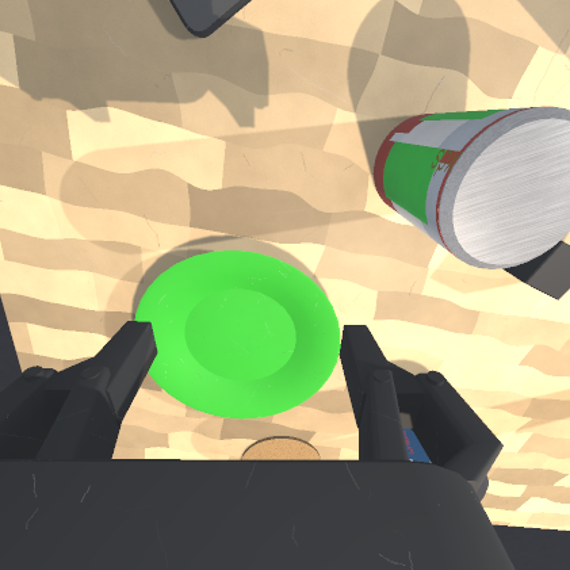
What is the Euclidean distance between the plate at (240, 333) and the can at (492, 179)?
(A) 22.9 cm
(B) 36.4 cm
A
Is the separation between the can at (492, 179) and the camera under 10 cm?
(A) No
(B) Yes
A
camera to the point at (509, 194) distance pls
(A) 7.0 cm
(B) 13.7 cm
B
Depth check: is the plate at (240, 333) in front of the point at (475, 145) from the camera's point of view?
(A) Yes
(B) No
B
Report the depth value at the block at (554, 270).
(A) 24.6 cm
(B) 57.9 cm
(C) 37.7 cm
A
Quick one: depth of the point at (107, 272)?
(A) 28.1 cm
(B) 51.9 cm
A
